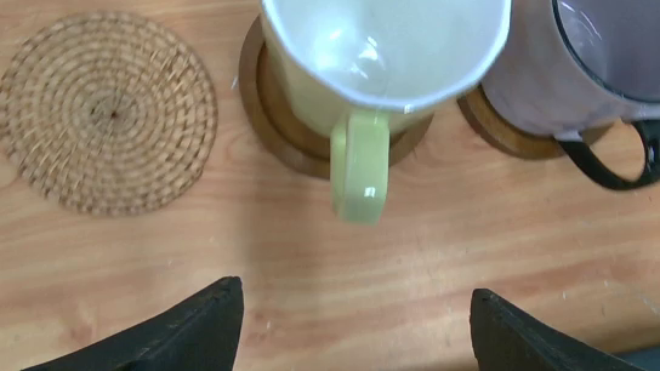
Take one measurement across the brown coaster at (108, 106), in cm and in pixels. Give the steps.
Physical span: about 10.6 cm
Opposite edges: (106, 12), (106, 213)
Span in pixels = 213 - 12 = 201 px
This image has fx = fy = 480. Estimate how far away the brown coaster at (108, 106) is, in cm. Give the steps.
Distance from the camera = focal length * physical span / span in pixels = 480 * 10.6 / 201 = 25.3 cm
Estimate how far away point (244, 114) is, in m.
0.260
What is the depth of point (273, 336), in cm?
26.4
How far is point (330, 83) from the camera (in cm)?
14.3
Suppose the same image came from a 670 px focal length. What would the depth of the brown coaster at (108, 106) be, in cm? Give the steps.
Distance from the camera = focal length * physical span / span in pixels = 670 * 10.6 / 201 = 35.3 cm
